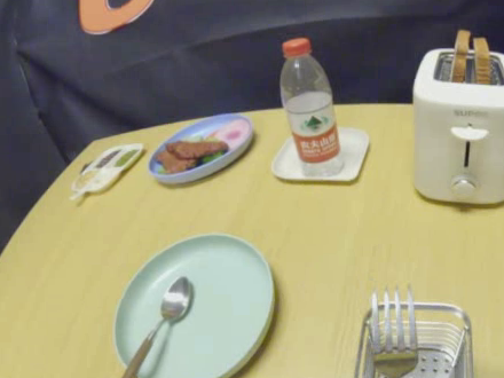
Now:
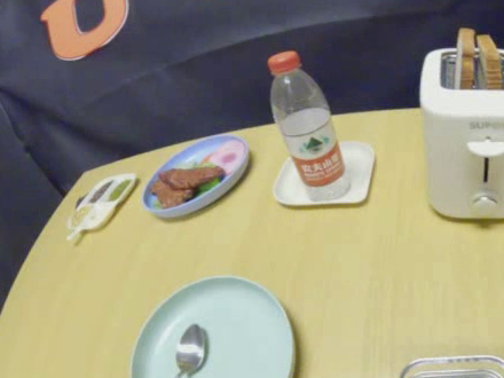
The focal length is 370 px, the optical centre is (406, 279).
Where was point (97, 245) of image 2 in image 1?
[98, 206]
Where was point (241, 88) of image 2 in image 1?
[252, 75]
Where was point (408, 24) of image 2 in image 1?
[414, 26]
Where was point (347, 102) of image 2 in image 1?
[350, 94]
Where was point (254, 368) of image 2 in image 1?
[234, 319]
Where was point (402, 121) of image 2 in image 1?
[398, 114]
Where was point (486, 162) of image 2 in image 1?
[467, 147]
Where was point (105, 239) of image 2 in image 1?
[107, 201]
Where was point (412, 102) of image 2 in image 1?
[408, 94]
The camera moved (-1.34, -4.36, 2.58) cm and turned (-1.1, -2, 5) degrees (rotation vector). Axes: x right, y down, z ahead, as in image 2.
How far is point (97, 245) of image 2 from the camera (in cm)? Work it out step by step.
In image 1: (98, 206)
Lens distortion: too large to triangulate
Depth by eye ≈ 48.8 cm
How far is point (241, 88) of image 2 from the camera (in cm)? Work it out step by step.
In image 1: (252, 75)
Lens distortion: too large to triangulate
Depth by eye ≈ 62.5 cm
